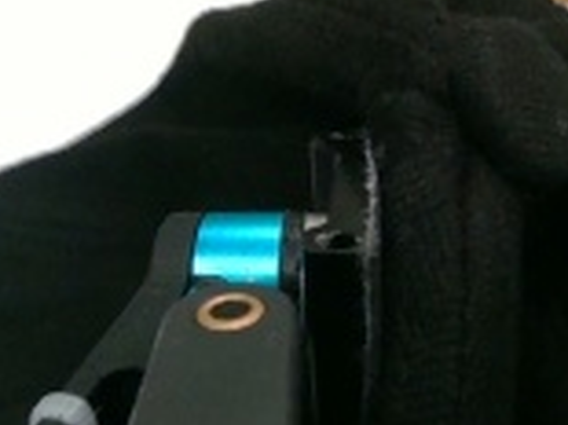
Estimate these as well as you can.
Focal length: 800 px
* **line length the point at (467, 393) to the point at (456, 419) (meters):** 0.003
* **nearer the camera, the point at (251, 291) or the point at (82, 34):** point at (251, 291)
* **the point at (67, 34) depth estimate (meters):** 0.408
* **depth reading for the point at (467, 393) (meters):** 0.079
* **distance between the point at (67, 34) and the point at (251, 291) (meters):** 0.363
* **camera range to the point at (174, 357) (meters):** 0.065
* **the point at (448, 239) depth estimate (meters):** 0.083
* **lens-to-point at (456, 419) distance (meters):** 0.078
